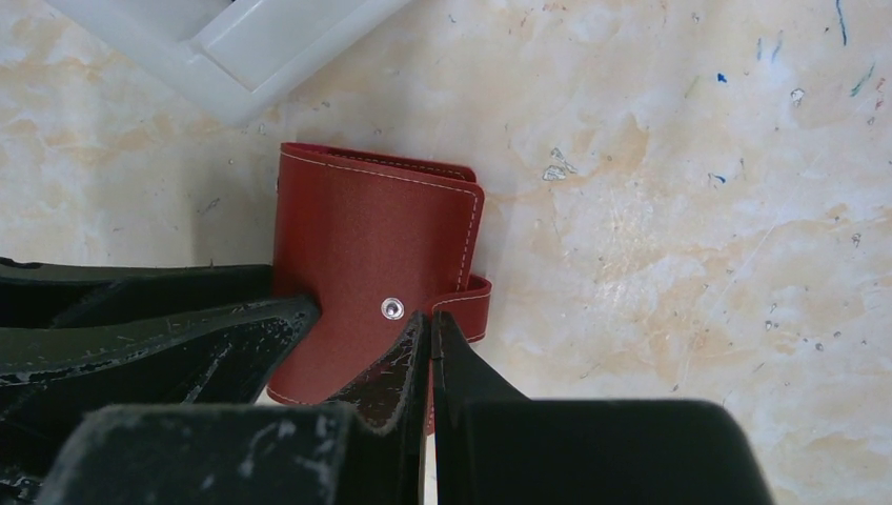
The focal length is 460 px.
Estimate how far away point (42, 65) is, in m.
0.182
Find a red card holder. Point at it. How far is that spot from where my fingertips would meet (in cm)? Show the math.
Where the fingertips would meet: pixel (434, 318), depth ≈ 14.9 cm
Red card holder: pixel (379, 213), depth ≈ 15.5 cm
Ahead = object depth - fingertip depth = 15.5 - 14.9 = 0.6 cm
Right of the fingertips ≈ -1.9 cm
Down from the fingertips ≈ -3.5 cm
Total distance = √(ahead² + right² + down²) = √(0.6² + (-1.9)² + (-3.5)²) = 4.0 cm
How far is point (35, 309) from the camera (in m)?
0.128
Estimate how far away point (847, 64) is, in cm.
14.9
